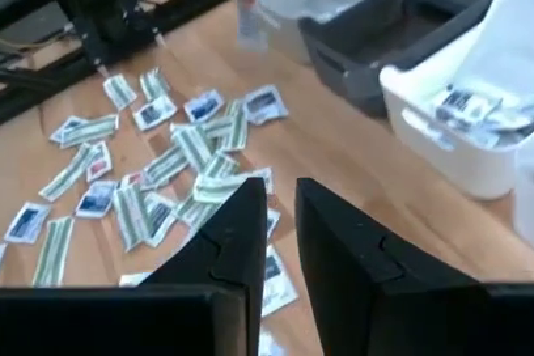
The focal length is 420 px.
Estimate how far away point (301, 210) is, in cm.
9.4
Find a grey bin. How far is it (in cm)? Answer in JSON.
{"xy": [391, 29], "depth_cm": 56.3}
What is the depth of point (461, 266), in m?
0.34
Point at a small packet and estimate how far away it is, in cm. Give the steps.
Pixel: (265, 107)
Edges: (246, 114), (281, 98)
Apparent size = √((281 − 246)² + (114 − 98)²) = 38 px
Physical size ≈ 4.7 cm
Depth = focal length × physical size ÷ apparent size = 420 × 4.7 ÷ 38 = 51.9 cm
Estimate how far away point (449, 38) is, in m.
0.43
